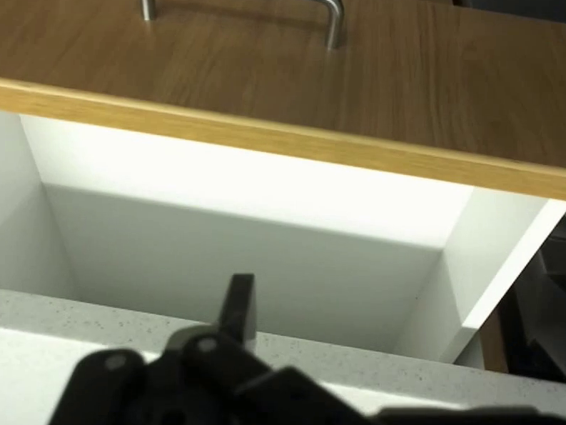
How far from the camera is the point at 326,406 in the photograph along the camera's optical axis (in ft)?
0.29

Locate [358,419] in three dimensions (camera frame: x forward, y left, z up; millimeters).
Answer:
(85, -12, -34)

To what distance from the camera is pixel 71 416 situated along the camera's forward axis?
92 millimetres

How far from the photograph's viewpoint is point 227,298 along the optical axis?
13.6cm

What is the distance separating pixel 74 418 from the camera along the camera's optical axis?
0.301ft

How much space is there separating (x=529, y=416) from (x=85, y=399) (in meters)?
0.08

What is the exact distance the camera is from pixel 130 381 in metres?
0.10

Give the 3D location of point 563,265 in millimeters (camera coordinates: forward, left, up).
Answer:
(454, -246, -46)

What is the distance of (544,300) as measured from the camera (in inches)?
6.08

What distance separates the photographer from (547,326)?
151 mm

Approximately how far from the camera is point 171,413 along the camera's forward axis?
4.48 inches

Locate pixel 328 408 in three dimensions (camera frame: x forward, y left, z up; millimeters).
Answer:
(88, -8, -33)

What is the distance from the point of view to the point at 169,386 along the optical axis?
0.365 feet
